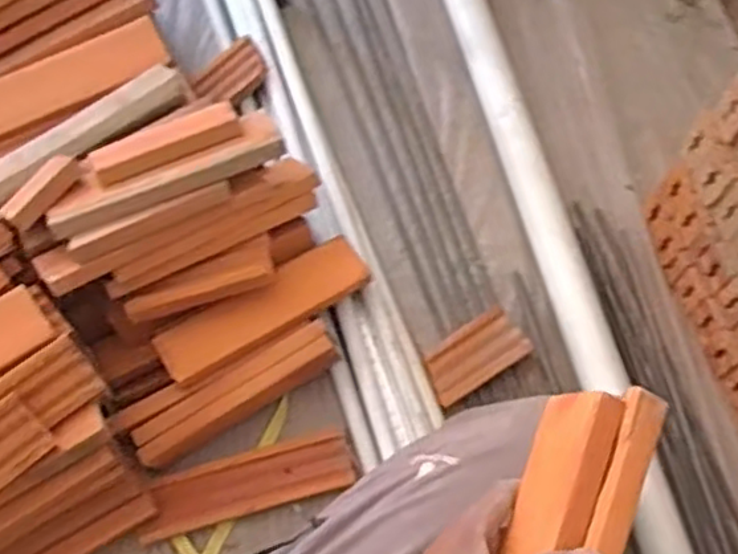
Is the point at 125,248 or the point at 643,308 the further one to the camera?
the point at 643,308

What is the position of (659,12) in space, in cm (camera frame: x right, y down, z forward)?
(37.1, -33.8, 105.0)

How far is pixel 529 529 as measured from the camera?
487mm

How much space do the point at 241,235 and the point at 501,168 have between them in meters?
0.336

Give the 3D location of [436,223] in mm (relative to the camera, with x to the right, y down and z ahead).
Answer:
(80, -64, 961)

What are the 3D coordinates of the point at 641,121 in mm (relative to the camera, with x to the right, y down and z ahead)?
(333, -190, 997)

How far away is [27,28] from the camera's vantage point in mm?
955

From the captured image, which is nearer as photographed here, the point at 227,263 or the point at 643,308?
the point at 227,263

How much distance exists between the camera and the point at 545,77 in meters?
1.041

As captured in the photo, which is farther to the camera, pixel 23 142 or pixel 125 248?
pixel 23 142

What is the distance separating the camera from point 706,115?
0.781 m

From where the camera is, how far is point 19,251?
2.605 ft

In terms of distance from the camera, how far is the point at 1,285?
30.08 inches

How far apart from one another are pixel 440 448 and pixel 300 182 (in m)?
0.314

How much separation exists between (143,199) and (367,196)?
0.300m

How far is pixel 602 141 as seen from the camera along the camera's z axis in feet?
3.272

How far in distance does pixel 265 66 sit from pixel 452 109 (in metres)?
0.238

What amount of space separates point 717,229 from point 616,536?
0.449 meters

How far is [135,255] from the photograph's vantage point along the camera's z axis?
76.5cm

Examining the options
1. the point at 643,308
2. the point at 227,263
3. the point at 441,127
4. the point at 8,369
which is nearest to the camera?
the point at 8,369

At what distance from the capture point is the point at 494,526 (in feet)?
1.650

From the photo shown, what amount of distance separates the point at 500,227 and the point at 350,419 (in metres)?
0.290

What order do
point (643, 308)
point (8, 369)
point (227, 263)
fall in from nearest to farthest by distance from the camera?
1. point (8, 369)
2. point (227, 263)
3. point (643, 308)
